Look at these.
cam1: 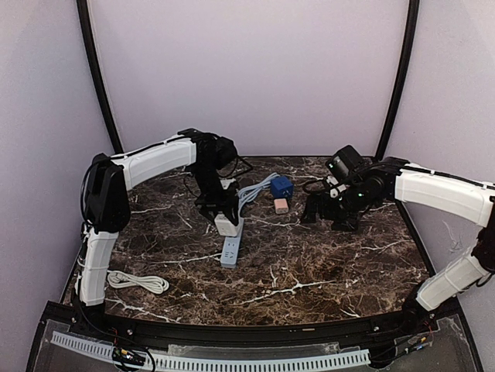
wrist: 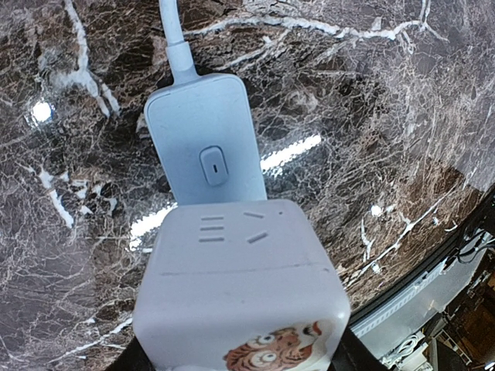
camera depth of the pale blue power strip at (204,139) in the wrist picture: 0.112 metres
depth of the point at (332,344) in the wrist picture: 0.062 metres
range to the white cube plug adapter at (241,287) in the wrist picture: 0.061 metres
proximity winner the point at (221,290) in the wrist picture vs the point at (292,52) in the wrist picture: the point at (221,290) in the wrist picture
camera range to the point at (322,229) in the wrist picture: 0.207 metres
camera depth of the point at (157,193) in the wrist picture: 0.145 metres
